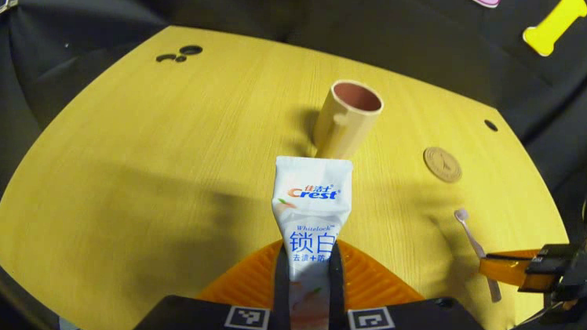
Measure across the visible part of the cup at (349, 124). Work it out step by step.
Real span ≈ 6.9 cm
Edge pixels: (320, 112), (367, 132)
Apparent span = √((367 - 320)² + (132 - 112)²) = 51 px
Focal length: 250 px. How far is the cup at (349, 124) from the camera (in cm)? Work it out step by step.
Distance = focal length · real span / apparent span = 250 · 6.9 / 51 = 33.8 cm
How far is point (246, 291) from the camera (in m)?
0.084
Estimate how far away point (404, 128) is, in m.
0.469
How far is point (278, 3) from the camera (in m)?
0.491
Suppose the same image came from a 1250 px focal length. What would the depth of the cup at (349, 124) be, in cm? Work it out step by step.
Distance = focal length · real span / apparent span = 1250 · 6.9 / 51 = 169.1 cm
